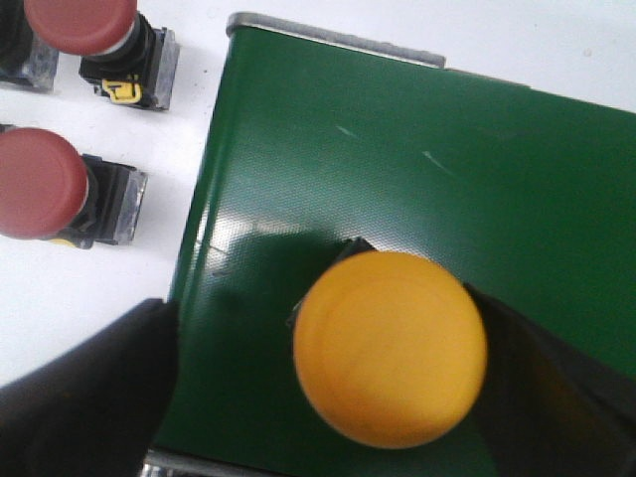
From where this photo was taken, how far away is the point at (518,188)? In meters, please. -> 0.175 m
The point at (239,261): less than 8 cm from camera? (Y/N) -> N
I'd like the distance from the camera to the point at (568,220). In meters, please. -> 0.174 m
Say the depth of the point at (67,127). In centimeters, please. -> 24.0 cm
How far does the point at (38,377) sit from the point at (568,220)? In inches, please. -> 6.6 in
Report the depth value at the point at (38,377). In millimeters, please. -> 73 mm
